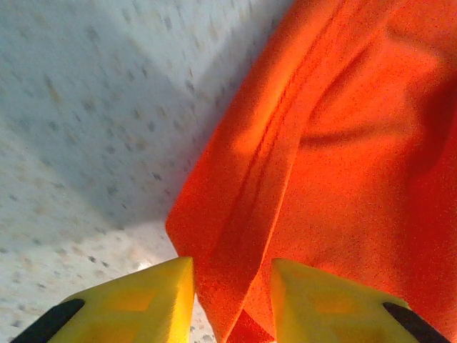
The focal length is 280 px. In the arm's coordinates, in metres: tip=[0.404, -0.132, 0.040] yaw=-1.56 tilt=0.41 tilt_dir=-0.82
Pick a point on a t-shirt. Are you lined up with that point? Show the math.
T-shirt: pixel (343, 143)
Going straight down, the gripper lands at: (221, 254)
Offset right in the image ~ 0.060 m
Offset up in the image ~ 0.039 m
Image right, in the arm's axes = (cos(yaw), sin(yaw)) = (cos(-1.56), sin(-1.56)) = (0.011, -1.000)
Image up, in the arm's axes = (-sin(yaw), cos(yaw)) = (1.000, 0.011)
Move = offset right * image right + offset up * image up = 0.060 * (0.011, -1.000) + 0.039 * (1.000, 0.011) = (0.040, -0.060) m
Target = tip + move = (0.404, -0.132) + (0.040, -0.060) = (0.444, -0.192) m
Distance to move = sqrt(0.040**2 + (-0.060)**2) = 0.072 m
Lined up (within 0.02 m)? 0.072 >= 0.02, so no
